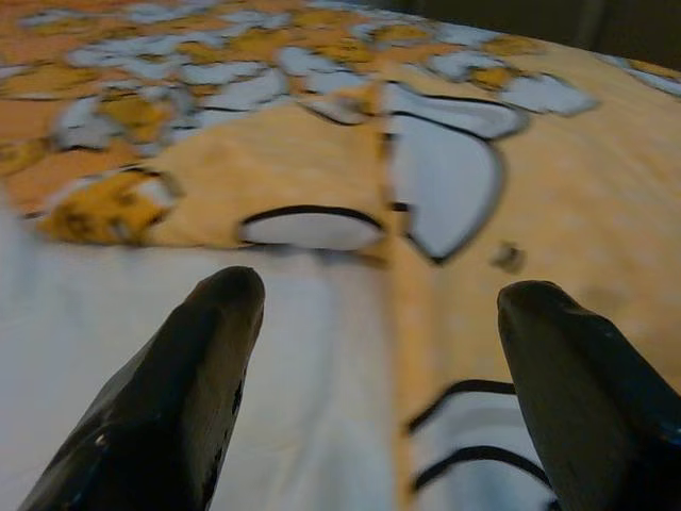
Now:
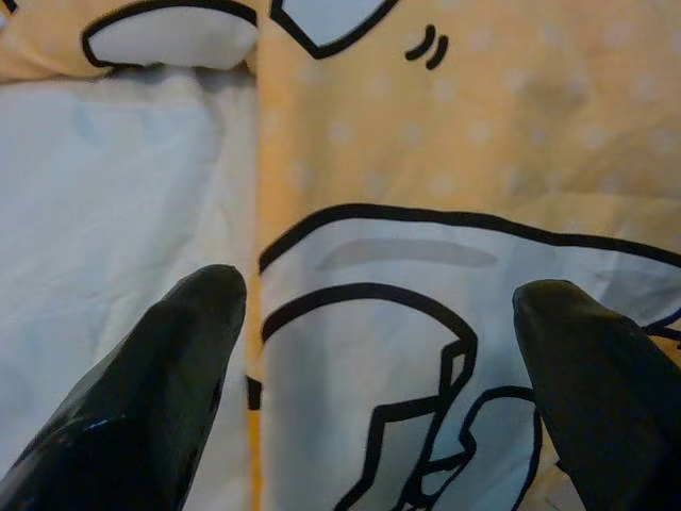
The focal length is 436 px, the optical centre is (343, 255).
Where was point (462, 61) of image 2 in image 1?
[538, 272]
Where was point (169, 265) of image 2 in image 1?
[325, 420]
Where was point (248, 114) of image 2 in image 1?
[367, 292]
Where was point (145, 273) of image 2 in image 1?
[307, 425]
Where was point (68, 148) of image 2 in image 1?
hidden
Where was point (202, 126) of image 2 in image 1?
[332, 300]
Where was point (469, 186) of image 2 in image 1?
hidden
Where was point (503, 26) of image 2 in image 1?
[565, 248]
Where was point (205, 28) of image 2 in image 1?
[336, 226]
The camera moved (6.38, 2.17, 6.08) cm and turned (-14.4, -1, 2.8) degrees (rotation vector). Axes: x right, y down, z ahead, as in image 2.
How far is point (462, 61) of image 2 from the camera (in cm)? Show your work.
Match in image 1: (538, 272)
Lens distortion: small
With the camera's turn undone = (538, 272) rotated by (14.4, 1, -2.8) degrees = (550, 151)
Shift in y = 151 − 61 = 90 px
Pixels from centre = 151 − 255 = -104 px
Depth = (focal length × move down − pixels from centre × move ahead) / shift = (436 × 2.17 − (-104) × 6.08) / 90 = (946.12 − (-632.32)) / 90 = 1578.44 / 90 = 17.5 cm
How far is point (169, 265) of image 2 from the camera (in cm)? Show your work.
Match in image 1: (325, 420)
Lens distortion: small
With the camera's turn undone = (325, 420) rotated by (14.4, 1, -2.8) degrees = (339, 304)
Shift in x = 339 − 169 = 170 px
Pixels from centre = 339 − 343 = -4 px
Depth = (focal length × move right − pixels from centre × move ahead) / shift = (436 × 6.38 − (-4) × 6.08) / 170 = (2781.68 − (-24.32)) / 170 = 2806 / 170 = 16.5 cm
